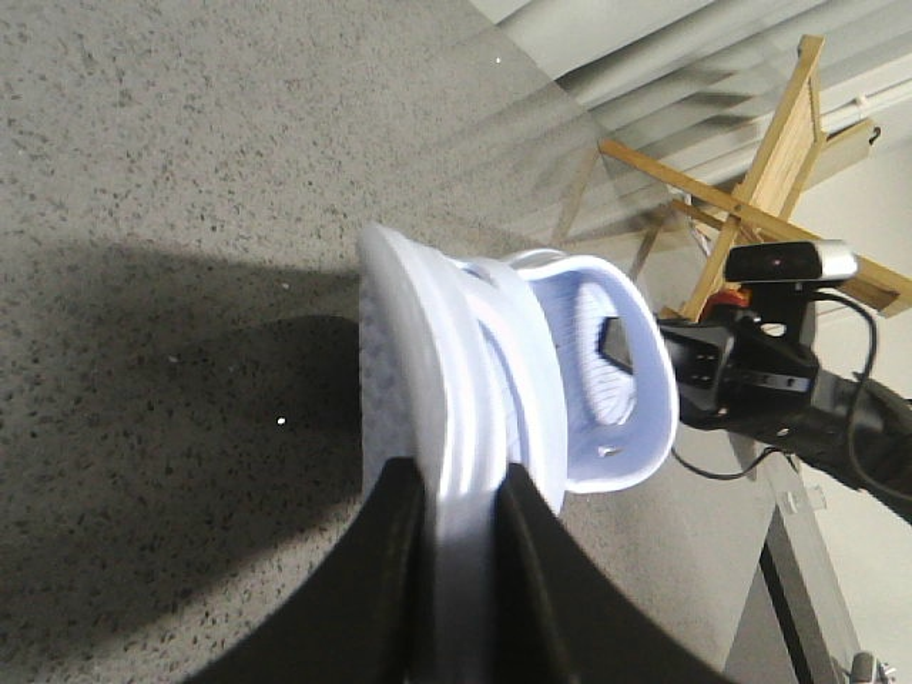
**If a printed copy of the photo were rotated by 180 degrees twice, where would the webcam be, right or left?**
right

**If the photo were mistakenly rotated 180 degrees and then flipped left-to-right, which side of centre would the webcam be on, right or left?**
right

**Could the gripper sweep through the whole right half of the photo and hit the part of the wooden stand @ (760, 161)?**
yes

